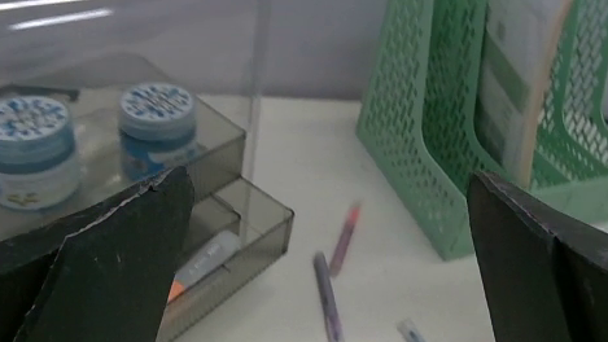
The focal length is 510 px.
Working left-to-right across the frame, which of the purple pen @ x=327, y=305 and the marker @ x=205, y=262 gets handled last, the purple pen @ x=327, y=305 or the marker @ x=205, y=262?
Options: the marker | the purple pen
the purple pen
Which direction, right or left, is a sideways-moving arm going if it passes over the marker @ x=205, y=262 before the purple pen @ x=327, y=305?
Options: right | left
right
